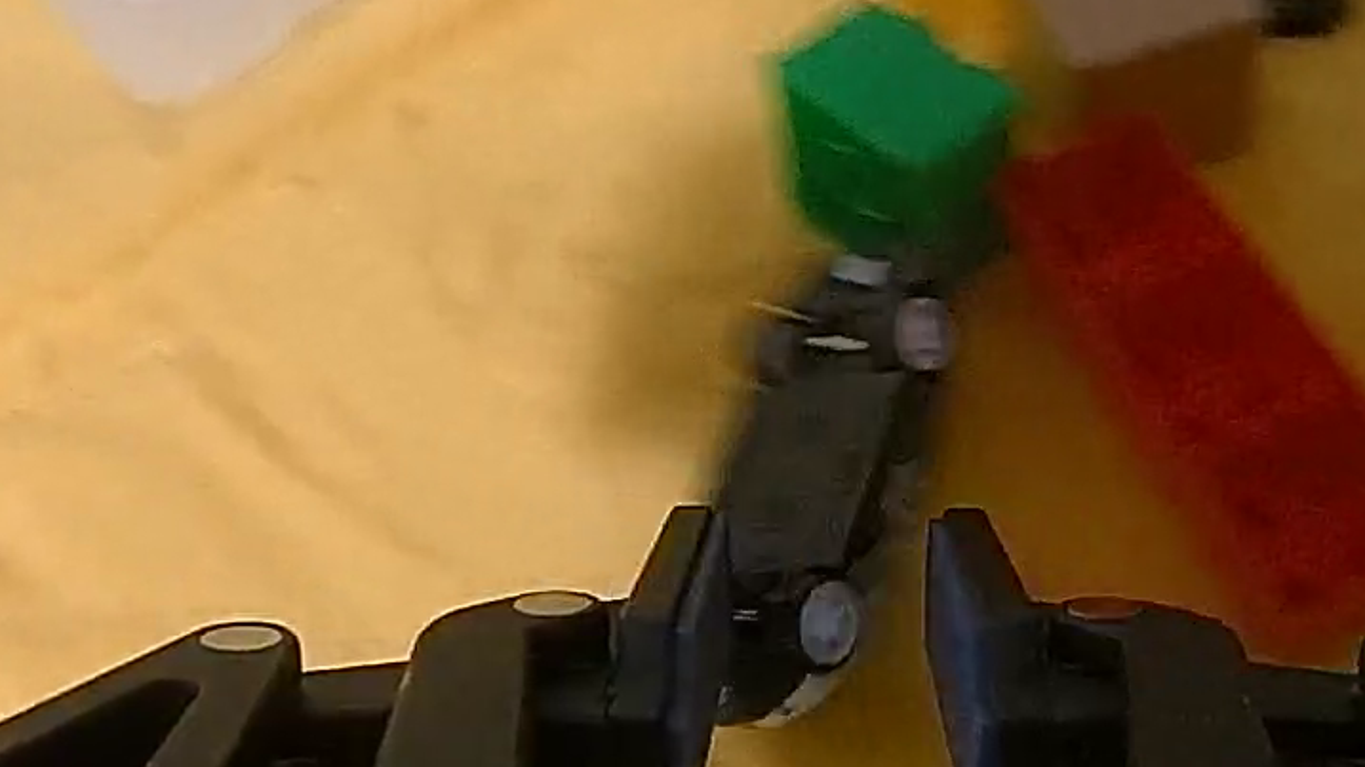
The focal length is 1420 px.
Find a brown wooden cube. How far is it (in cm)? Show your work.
Location: (1137, 8)
Edges: (1038, 57), (1265, 15)
Size in pixels = sqrt((1265 - 1038)^2 + (57 - 15)^2) = 231 px
Actual size ≈ 3.3 cm
Depth = focal length * actual size / size in pixels = 1420 * 3.3 / 231 = 20.3 cm
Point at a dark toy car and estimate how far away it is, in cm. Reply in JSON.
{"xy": [830, 446], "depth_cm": 15.5}
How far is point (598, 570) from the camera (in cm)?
18.0
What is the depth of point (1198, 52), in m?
0.192
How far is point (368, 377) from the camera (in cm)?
20.4
